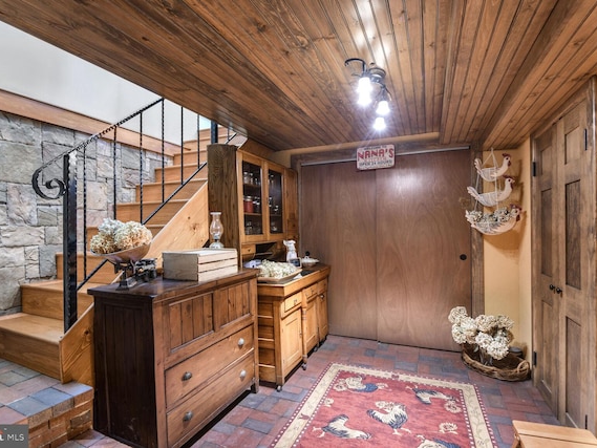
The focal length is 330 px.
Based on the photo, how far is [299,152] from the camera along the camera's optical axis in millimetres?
4071

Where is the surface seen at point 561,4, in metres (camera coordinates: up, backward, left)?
(0.86, -1.30, -1.03)

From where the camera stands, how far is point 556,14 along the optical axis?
1.34m

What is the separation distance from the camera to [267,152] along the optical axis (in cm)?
395

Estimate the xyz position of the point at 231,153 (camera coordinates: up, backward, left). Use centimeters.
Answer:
(61, -284, 59)

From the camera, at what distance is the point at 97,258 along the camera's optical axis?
2.68 meters

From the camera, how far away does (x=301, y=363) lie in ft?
10.3

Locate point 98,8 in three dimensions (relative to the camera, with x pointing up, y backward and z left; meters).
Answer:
(0.91, -1.35, 0.84)

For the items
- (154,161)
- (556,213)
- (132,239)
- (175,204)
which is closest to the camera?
(132,239)

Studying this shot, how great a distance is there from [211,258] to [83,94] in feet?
7.83

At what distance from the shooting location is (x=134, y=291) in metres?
1.79

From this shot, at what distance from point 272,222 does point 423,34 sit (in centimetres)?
228

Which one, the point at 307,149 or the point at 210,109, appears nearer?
the point at 210,109

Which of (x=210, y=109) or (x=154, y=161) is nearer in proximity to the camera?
(x=210, y=109)

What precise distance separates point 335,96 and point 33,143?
252 centimetres

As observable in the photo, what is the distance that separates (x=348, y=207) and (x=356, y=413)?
87.1 inches

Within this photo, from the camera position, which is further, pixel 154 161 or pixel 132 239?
pixel 154 161

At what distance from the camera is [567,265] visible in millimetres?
2163

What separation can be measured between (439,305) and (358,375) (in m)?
1.26

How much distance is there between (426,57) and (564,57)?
2.07 feet

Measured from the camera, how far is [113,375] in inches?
73.4

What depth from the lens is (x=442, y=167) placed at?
139 inches

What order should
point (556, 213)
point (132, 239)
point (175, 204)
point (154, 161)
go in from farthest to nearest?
point (154, 161) → point (175, 204) → point (556, 213) → point (132, 239)
